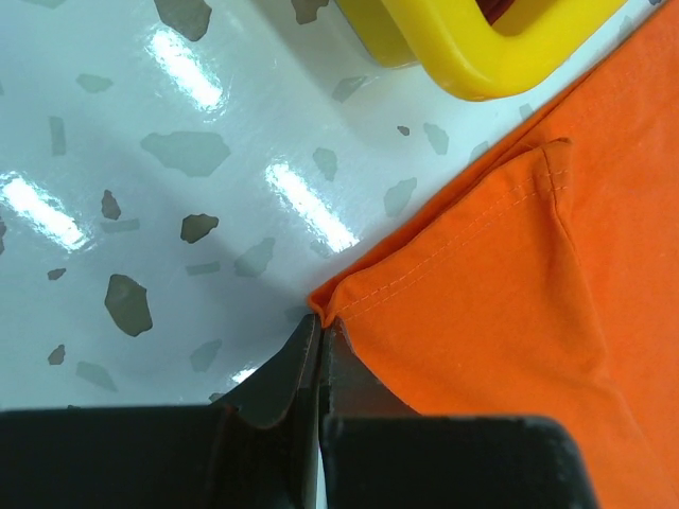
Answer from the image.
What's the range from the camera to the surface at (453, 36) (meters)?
roughly 0.08 m
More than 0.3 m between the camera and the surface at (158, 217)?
no
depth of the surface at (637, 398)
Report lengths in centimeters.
roughly 23 cm
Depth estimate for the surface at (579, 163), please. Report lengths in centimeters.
roughly 18 cm
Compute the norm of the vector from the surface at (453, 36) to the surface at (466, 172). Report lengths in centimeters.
roughly 8 cm
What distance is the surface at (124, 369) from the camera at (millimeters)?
roughly 135 mm
